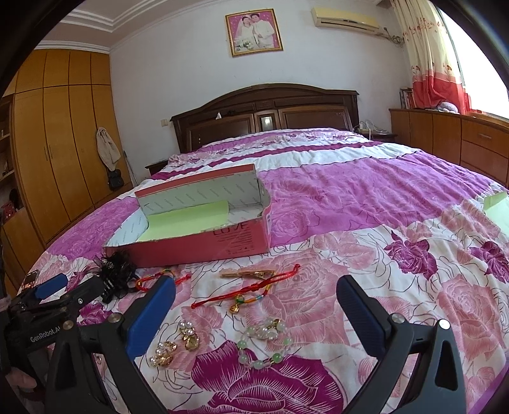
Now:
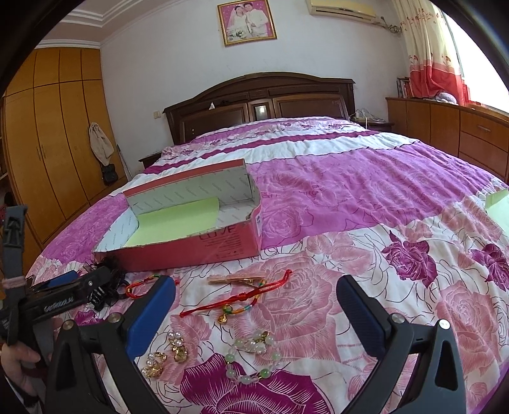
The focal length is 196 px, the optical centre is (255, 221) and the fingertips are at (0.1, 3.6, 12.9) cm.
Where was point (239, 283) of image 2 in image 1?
[250, 276]
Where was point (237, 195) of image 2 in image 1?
[247, 199]
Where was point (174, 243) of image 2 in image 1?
[187, 238]
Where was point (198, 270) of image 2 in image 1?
[209, 265]
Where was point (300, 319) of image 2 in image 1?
[310, 307]
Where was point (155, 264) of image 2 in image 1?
[166, 260]
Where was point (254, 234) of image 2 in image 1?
[265, 231]
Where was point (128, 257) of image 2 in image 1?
[139, 253]
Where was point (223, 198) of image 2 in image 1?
[232, 201]
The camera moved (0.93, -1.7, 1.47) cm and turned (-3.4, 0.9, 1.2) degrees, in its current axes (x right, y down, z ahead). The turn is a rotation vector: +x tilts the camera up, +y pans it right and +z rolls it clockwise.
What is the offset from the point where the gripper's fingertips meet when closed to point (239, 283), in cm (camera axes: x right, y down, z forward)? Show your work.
In image 1: (250, 276)
Lens distortion: small
Without the rotation = (250, 276) rotated by (3.4, -0.9, -1.2) degrees = (248, 264)
Parallax in y = 264 - 283 = -19 px
Pixels from centre = 264 - 221 = 43 px
Depth = (focal length · move down - pixels from centre · move ahead) / parallax = (196 · (-1.7) - 43 · 1.47) / (-19) = (-333.2 - 63.21) / (-19) = -396.41 / (-19) = 20.9 cm
Right of the camera ≈ -1.7 cm
Down from the camera ≈ 6.8 cm
From the fingertips = (right, down, depth) - fingertips = (-1.7, 6.8, 20.9) - (0.1, 3.6, 12.9) = (-1.8, 3.2, 8.0) cm
Would the fingertips close on that exact spot? no
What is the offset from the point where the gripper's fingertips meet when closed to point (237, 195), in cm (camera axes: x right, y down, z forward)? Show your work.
In image 1: (247, 199)
Lens distortion: small
Without the rotation = (247, 199) rotated by (3.4, -0.9, -1.2) degrees = (243, 187)
Parallax in y = 187 - 195 = -8 px, too small to triangulate
Depth ≈ 36.7 cm
Right of the camera = (x - centre x) · depth / focal length = (237 - 255) · 36.7 / 196 = -3.4 cm
Down from the camera = (y - centre y) · depth / focal length = (195 - 221) · 36.7 / 196 = -4.9 cm
From the fingertips = (right, down, depth) - fingertips = (-3.4, -4.9, 36.7) - (0.1, 3.6, 12.9) = (-3.5, -8.5, 23.8) cm
Would the fingertips close on that exact spot? no
